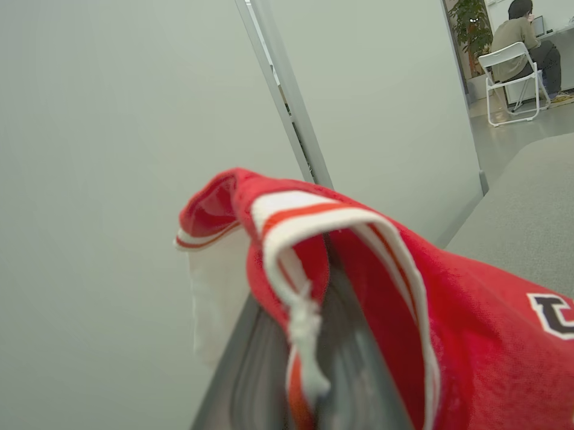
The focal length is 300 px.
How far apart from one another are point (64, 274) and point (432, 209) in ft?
3.549

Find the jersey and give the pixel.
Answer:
[479, 335]

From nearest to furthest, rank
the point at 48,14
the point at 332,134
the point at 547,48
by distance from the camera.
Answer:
the point at 48,14 → the point at 332,134 → the point at 547,48

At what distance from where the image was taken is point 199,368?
1.841 ft

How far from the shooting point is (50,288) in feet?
1.399

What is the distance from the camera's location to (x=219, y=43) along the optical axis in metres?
0.587

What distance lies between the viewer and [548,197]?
2.130 ft

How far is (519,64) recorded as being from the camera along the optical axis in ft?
8.310

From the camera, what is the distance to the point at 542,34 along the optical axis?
2790mm

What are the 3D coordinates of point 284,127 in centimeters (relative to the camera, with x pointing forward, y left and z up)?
(69.0, 0.4, 20.7)

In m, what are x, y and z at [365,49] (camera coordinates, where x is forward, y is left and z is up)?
(0.854, -0.235, 0.500)

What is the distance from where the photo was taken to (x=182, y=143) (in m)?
0.547

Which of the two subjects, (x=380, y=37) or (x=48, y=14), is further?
(x=380, y=37)

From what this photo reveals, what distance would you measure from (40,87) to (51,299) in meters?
0.311

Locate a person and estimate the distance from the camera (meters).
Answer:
(521,35), 2.501 meters

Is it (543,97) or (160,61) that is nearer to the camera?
(160,61)

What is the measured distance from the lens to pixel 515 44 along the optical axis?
2.408 m

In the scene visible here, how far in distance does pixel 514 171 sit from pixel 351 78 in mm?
583

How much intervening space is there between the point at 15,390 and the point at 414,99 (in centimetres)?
122.5
